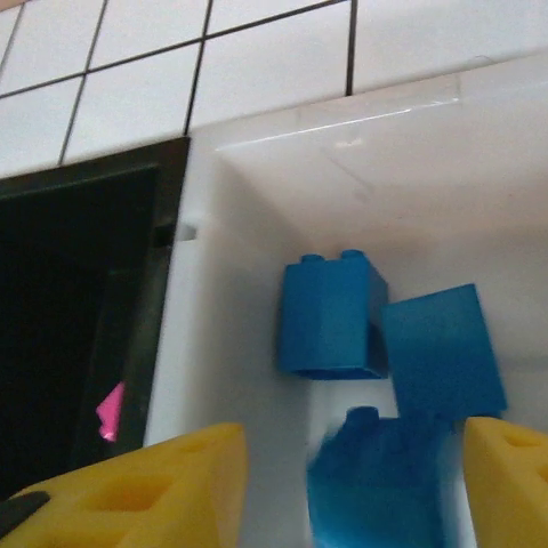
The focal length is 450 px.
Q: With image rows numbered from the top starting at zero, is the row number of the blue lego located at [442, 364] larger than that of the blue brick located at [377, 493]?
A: No.
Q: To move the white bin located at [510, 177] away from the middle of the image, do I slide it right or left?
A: Right.
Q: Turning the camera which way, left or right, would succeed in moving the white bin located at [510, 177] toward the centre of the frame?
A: Right.
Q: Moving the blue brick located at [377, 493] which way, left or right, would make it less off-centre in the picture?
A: Left.
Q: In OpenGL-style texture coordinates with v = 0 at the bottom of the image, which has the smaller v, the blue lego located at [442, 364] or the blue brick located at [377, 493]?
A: The blue brick.
